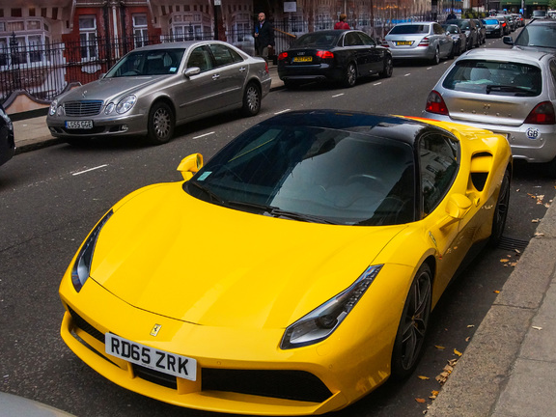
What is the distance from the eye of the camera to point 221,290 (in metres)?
3.68

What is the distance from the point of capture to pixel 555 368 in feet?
13.2

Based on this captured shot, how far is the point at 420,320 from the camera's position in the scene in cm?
425

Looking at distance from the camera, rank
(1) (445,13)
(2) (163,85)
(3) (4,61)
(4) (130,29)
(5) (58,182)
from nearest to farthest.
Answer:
(5) (58,182), (2) (163,85), (3) (4,61), (4) (130,29), (1) (445,13)

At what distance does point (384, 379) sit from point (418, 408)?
0.28 m

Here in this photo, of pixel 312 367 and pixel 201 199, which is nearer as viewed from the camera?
pixel 312 367

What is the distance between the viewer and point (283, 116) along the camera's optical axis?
5.49m

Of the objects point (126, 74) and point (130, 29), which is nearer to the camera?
point (126, 74)

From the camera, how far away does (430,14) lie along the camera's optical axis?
54.8 meters

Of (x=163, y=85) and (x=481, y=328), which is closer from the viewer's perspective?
(x=481, y=328)

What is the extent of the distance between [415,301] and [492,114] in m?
5.55

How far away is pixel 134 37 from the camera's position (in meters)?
20.6

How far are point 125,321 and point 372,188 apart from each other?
176 centimetres

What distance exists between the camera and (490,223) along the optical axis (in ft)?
19.7

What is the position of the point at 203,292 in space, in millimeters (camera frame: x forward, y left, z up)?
(3670, 364, -411)

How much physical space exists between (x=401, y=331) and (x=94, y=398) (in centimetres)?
163

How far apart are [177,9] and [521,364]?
20.2 m

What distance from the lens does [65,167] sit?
10.5 metres

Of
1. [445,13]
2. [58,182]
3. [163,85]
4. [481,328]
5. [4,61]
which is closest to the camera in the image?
[481,328]

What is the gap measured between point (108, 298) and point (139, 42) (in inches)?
708

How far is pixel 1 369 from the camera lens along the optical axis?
4290mm

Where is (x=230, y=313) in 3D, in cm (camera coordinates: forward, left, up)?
(354, 22, -49)

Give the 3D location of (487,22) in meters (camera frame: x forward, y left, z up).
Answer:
(54.00, -15.09, 13.35)
